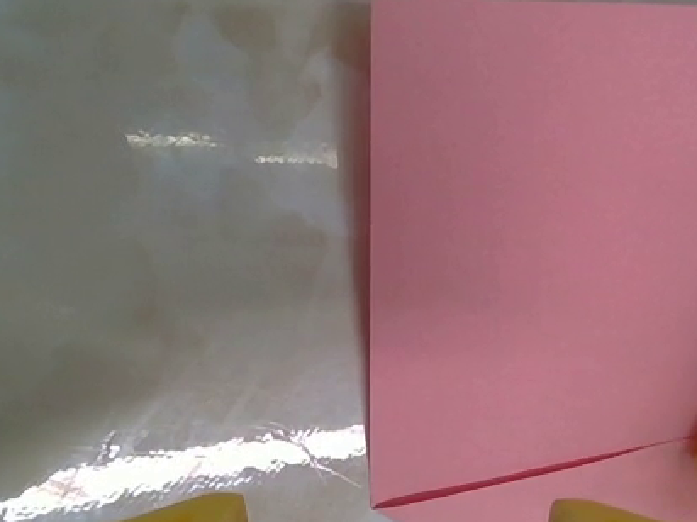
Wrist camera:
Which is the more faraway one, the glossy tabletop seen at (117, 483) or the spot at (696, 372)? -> spot at (696, 372)
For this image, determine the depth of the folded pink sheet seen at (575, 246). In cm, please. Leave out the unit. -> 13.0
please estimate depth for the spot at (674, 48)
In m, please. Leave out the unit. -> 0.123
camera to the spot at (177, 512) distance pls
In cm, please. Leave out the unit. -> 8.4
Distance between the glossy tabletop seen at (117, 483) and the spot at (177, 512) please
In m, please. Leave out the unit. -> 0.037
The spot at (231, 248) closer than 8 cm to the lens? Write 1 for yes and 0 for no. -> 0
